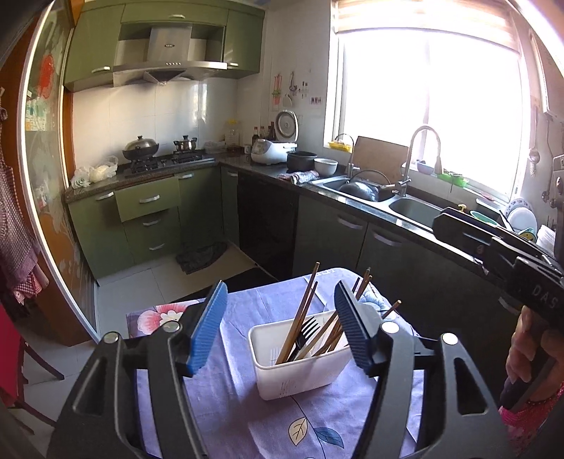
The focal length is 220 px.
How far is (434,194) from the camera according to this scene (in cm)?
103.2

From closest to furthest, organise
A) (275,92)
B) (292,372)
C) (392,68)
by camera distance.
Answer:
(292,372)
(392,68)
(275,92)

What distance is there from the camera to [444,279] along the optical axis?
2.037 feet

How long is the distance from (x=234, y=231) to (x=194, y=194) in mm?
465

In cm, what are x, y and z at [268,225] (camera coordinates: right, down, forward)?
(-7.9, -3.6, 140.7)

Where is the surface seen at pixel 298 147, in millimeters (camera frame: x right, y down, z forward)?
(155, -707, 1735)

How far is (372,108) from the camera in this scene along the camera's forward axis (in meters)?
1.275

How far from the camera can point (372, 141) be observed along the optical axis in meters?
1.260

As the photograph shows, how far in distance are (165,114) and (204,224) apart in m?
1.145

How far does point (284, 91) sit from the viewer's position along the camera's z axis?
163.7cm

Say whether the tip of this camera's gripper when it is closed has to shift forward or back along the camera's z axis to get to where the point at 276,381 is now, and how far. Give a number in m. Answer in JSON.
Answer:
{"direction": "forward", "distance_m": 0.104}

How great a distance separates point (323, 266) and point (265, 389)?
91.3 cm

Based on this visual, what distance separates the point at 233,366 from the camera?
34.2 centimetres

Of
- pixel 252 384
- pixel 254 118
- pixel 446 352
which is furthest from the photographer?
pixel 254 118

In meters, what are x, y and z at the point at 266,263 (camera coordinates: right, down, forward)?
(-0.099, 0.231, 1.569)

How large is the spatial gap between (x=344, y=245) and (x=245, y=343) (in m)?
0.702

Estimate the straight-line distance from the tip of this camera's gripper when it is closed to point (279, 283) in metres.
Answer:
0.442

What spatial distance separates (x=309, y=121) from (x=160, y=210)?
4.459 ft

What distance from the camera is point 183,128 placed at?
5.982ft

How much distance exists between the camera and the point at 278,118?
1.575 m

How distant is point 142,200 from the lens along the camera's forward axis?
1255 mm

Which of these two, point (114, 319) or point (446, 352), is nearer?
point (446, 352)

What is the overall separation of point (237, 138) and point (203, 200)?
35.74 inches

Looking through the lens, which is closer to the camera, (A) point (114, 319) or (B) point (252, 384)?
(B) point (252, 384)

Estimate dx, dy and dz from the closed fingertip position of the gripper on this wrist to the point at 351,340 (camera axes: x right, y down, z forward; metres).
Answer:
(0.031, 0.012, -0.049)

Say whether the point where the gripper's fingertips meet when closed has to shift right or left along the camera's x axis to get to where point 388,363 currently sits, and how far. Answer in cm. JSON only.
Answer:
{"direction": "right", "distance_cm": 3.6}

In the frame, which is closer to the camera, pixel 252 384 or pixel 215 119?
pixel 252 384
